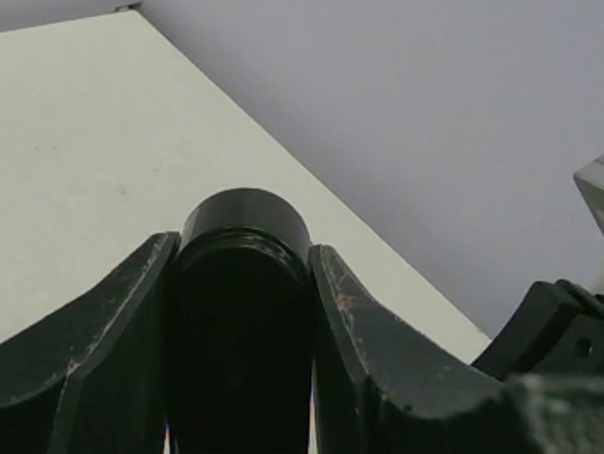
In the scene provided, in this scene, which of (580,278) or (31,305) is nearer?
(31,305)

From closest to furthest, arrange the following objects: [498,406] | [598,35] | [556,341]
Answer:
[498,406] → [556,341] → [598,35]

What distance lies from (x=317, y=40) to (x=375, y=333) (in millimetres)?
722

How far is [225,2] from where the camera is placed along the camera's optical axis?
2.712 feet

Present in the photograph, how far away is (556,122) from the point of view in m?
0.673

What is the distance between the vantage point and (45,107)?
66.9cm

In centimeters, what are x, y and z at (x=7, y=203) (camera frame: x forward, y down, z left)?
(57.0, -2.1, 25.6)

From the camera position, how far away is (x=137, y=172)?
0.670 metres

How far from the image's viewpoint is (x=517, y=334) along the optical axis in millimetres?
269

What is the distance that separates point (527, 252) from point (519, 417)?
29.29 inches

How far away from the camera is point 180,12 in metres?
0.868

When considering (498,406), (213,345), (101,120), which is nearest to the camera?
(498,406)

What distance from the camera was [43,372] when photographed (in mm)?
73

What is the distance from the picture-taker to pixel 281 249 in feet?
0.399

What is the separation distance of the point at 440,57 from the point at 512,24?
8.0 centimetres

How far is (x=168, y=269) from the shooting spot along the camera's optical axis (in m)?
0.124

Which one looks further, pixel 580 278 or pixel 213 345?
pixel 580 278

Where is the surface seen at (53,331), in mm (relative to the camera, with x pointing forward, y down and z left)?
(89, 14, 33)

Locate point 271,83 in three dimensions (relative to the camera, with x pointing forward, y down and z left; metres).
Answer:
(0.833, -0.180, 0.039)

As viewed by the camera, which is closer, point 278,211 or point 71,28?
point 278,211

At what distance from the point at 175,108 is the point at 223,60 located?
12.8 cm

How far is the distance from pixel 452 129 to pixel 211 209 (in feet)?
2.080

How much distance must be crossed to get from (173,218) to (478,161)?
330 mm
